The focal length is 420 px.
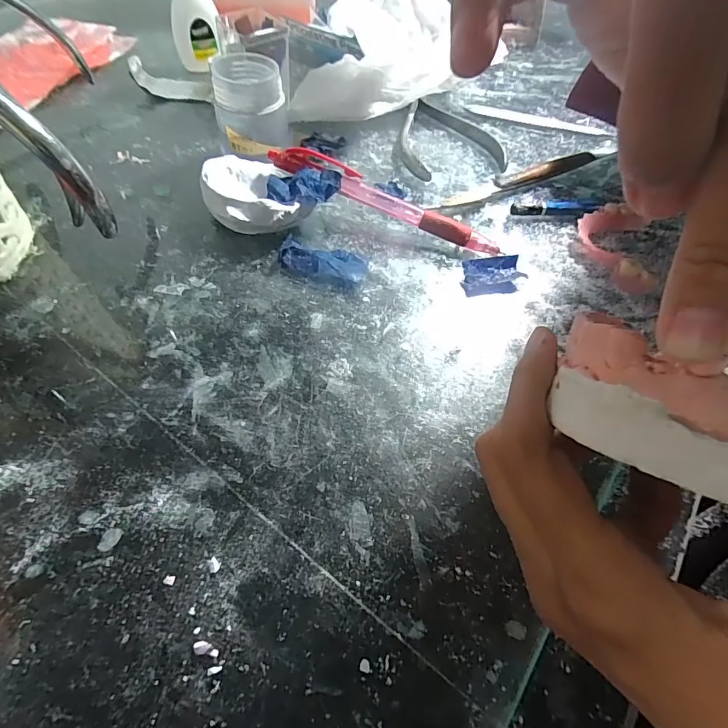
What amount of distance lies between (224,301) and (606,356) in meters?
0.165

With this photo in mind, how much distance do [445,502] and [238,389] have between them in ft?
0.317

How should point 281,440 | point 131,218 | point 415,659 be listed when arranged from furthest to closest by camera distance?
point 131,218
point 281,440
point 415,659

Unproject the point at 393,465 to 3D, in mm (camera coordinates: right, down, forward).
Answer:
(12, 41, 170)

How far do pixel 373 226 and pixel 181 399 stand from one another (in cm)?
14.1

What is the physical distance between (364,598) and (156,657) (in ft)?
0.215

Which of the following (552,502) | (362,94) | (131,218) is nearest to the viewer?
(552,502)

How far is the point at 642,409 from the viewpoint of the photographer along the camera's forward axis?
9.6cm

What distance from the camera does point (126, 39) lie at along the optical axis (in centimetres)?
33.8

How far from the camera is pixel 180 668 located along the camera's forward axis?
0.414ft

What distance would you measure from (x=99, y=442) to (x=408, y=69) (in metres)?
0.294

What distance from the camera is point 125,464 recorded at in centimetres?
15.9

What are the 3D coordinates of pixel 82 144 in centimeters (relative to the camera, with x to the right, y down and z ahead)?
(-17.7, -13.8, 26.4)

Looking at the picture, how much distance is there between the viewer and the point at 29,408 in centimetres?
16.8

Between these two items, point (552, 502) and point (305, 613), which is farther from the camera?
point (305, 613)

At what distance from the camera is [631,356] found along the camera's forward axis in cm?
9.9

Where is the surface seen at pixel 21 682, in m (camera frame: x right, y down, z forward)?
(-0.099, 0.092, 0.122)

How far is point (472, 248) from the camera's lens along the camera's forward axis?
23.2cm

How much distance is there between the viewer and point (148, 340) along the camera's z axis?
0.190 metres

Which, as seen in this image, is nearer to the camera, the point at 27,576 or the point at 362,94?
the point at 27,576

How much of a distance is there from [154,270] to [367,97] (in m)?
0.189

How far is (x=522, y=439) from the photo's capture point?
0.115m
